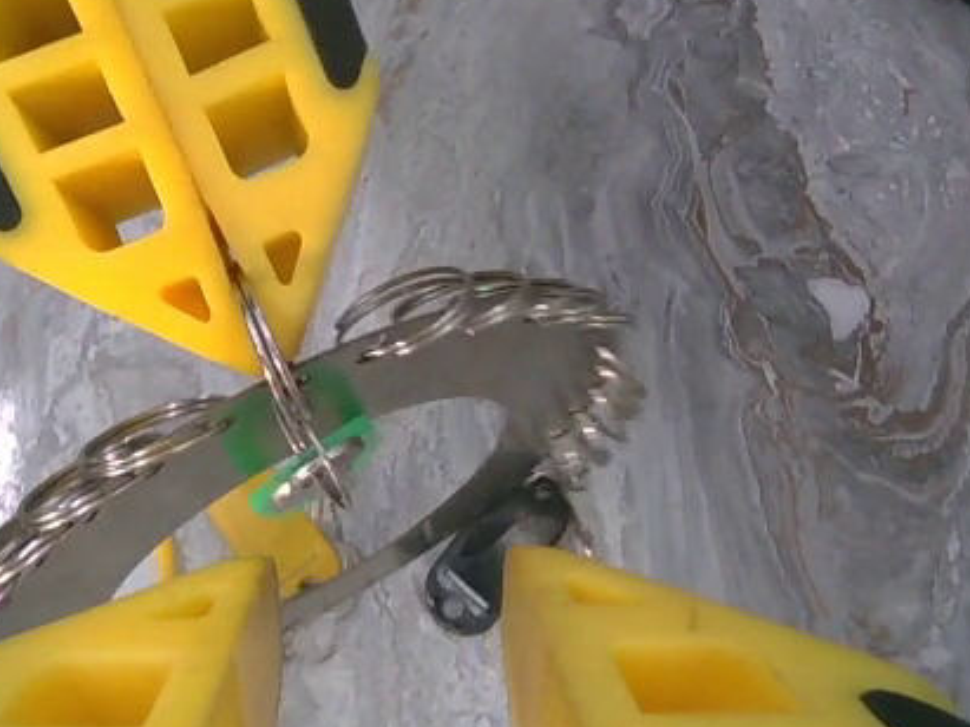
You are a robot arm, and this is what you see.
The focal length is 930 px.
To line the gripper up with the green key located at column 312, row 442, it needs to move 1.0 centimeters left.
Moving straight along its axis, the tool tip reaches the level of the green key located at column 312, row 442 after 3.1 centimeters.
